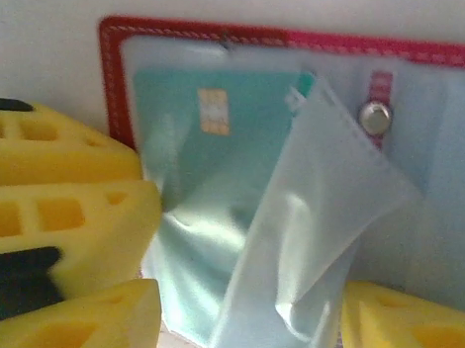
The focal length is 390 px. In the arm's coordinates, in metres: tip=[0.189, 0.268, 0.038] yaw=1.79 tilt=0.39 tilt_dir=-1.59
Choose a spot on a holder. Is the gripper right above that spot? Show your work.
Holder: at (189, 32)
Going straight down, the gripper lands at: (254, 292)
Error right in the picture ≈ -0.027 m
Error up in the picture ≈ 0.059 m
Picture right, in the arm's axes = (cos(yaw), sin(yaw)) = (cos(1.79), sin(1.79)) = (-0.217, 0.976)
Picture up, in the arm's axes = (-sin(yaw), cos(yaw)) = (-0.976, -0.217)
Move = error right × picture right + error up × picture up = -0.027 × (-0.217, 0.976) + 0.059 × (-0.976, -0.217) = (-0.052, -0.039) m
Goal = tip + move = (0.189, 0.268) + (-0.052, -0.039) = (0.137, 0.229) m
Length of the move = √((-0.052)² + (-0.039)²) = 0.065 m
Lined up (within 0.02 m)? 0.065 ≥ 0.02, so no
